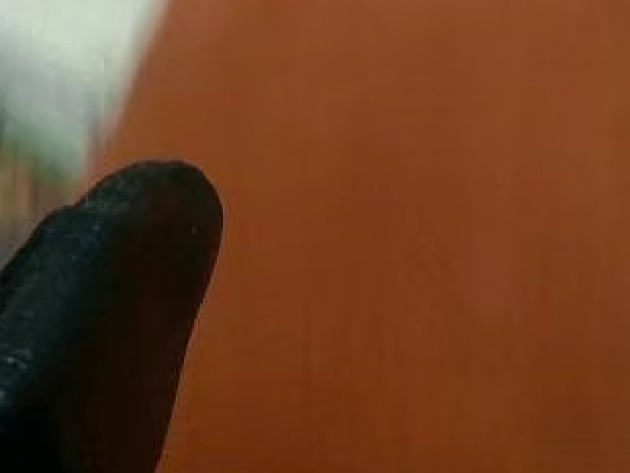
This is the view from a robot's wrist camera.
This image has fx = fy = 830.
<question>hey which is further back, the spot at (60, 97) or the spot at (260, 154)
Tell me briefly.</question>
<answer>Farther: the spot at (60, 97)</answer>
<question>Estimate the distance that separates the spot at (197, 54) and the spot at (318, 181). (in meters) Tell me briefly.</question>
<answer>It comes to 0.062 m.</answer>
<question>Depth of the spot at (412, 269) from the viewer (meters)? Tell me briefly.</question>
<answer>0.218 m from the camera.</answer>
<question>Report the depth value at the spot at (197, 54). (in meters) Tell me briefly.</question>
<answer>Maybe 0.256 m.</answer>
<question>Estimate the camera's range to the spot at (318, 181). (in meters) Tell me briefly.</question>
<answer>About 0.229 m from the camera.</answer>
